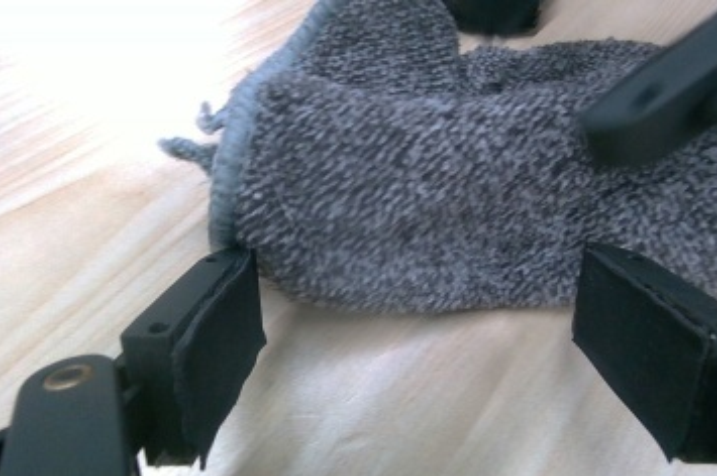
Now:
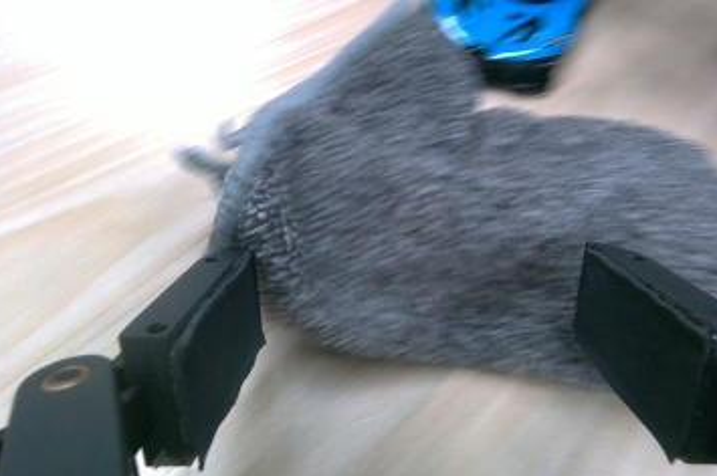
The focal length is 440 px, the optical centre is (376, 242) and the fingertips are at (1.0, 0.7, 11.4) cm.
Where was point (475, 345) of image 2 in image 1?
[504, 284]
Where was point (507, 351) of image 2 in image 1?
[538, 284]
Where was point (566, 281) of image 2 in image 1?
[589, 199]
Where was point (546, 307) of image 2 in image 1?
[568, 232]
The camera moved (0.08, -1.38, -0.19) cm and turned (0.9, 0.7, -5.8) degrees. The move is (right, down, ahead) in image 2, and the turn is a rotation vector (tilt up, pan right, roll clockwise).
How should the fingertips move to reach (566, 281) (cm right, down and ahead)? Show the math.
Same point in image 1: (589, 199)
Lens distortion: small
Corrected for the turn = (589, 199) rotated by (-0.9, -0.7, 5.8) degrees = (585, 227)
Parallax in y = 227 − 281 = -54 px
Pixels from centre = 227 − 242 = -15 px
Depth = (focal length × move down − pixels from centre × move ahead) / parallax = (440 × (-1.38) − (-15) × (-0.19)) / (-54) = (-607.2 − 2.85) / (-54) = -610.05 / (-54) = 11.3 cm
Right of the camera = (x − centre x) × depth / focal length = (566 − 376) × 11.3 / 440 = 4.9 cm
Down from the camera = (y − centre y) × depth / focal length = (281 − 242) × 11.3 / 440 = 1.0 cm
Offset = (right, down, depth) − fingertips = (4.9, 1.0, 11.3) − (1.0, 0.7, 11.4) = (3.9, 0.3, -0.1) cm
Between the fingers? maybe
